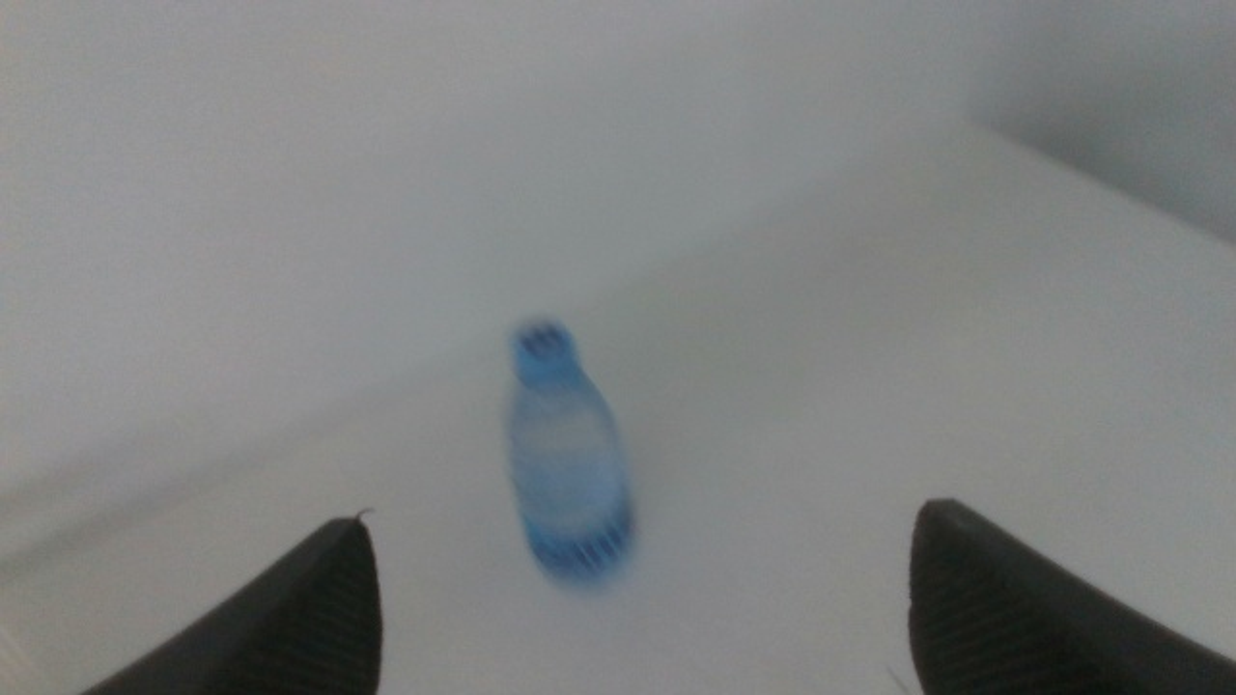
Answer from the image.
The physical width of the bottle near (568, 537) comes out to 6 cm.
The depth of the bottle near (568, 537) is 46 cm.
